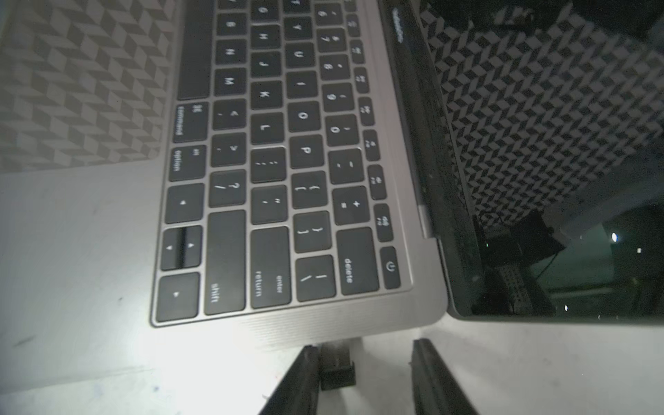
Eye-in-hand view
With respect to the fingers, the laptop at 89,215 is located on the left.
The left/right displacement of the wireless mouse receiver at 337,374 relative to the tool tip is 0.2 cm left.
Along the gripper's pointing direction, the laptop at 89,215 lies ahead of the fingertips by 2.7 cm.
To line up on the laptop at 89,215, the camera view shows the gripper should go up.
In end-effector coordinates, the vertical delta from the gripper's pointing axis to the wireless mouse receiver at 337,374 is 0.9 cm down.
